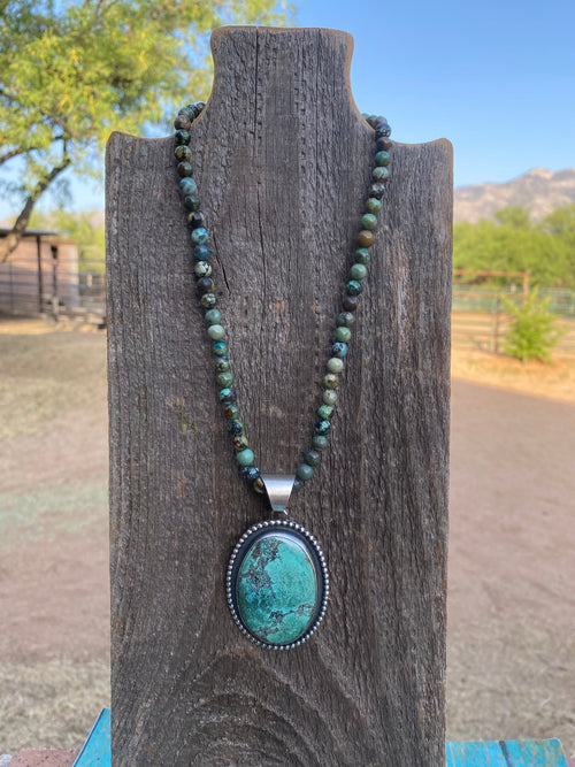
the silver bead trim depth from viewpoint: 44.8 cm
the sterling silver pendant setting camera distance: 43.8 cm
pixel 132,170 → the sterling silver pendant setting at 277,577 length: 21.6 cm
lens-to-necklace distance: 44.0 cm
